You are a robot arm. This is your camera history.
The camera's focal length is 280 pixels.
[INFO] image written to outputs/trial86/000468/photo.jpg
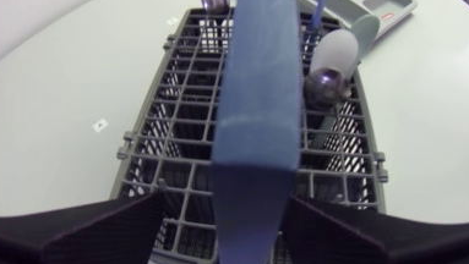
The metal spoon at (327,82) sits 18 cm from the camera.
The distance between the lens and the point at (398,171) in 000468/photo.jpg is 27 cm.
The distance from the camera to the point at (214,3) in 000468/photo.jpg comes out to 23 cm.
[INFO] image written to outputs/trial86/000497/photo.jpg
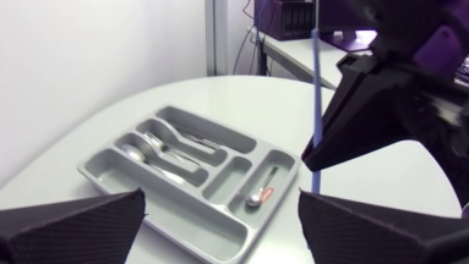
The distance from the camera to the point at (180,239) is 38 cm.
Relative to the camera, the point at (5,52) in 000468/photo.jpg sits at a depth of 44 cm.
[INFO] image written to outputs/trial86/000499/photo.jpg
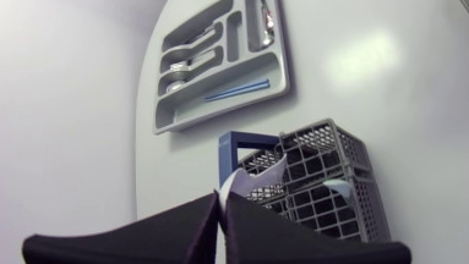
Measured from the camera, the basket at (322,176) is 27 cm away.
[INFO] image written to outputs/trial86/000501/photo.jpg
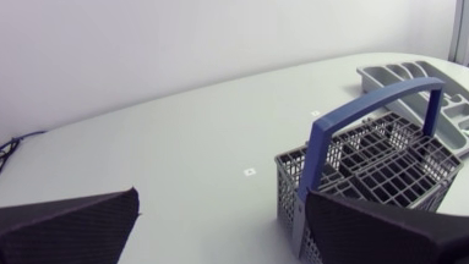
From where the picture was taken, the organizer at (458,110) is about 51 cm away.
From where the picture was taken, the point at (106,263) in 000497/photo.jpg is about 7 cm away.
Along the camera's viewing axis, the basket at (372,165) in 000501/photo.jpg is 29 cm out.
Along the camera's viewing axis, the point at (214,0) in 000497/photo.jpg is 81 cm out.
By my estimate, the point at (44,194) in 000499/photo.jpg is 58 cm from the camera.
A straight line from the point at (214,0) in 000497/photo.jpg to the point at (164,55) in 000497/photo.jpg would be 31 cm long.
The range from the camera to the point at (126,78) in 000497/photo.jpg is 86 cm.
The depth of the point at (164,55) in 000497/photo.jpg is 100 cm.
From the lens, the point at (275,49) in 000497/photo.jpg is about 123 cm away.
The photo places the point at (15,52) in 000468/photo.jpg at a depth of 44 cm.
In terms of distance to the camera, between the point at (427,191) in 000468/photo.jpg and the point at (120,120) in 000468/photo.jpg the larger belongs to the point at (120,120) in 000468/photo.jpg.
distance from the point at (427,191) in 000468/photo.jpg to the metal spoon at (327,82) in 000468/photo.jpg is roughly 20 cm
